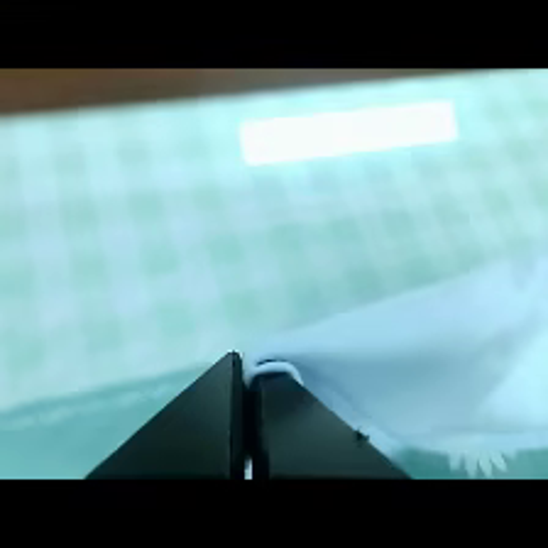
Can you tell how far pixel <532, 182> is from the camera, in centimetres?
Roughly 83.2cm from the viewpoint.

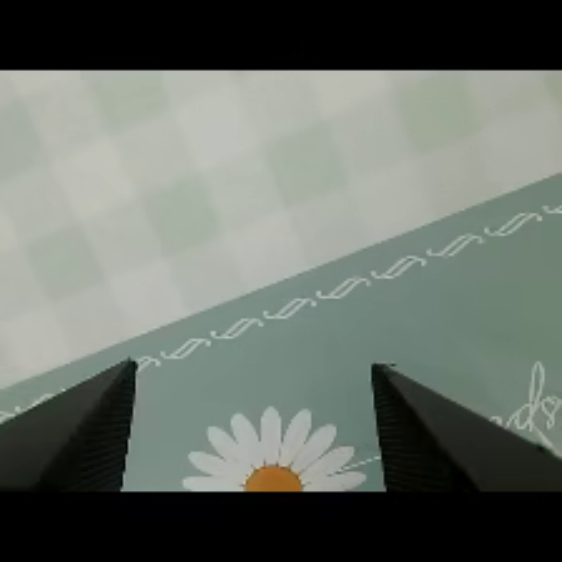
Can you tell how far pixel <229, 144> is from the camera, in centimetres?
Roughly 34.9cm from the viewpoint.

